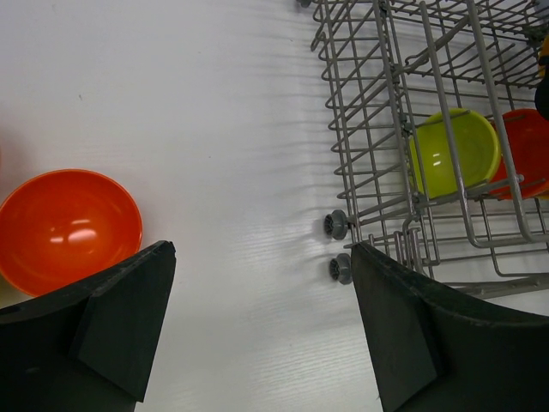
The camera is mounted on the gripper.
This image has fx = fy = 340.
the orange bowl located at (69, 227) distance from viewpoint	31 centimetres
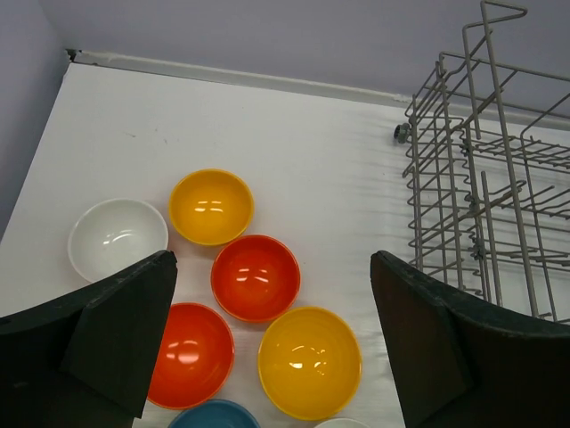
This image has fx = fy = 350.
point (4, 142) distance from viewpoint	49 centimetres
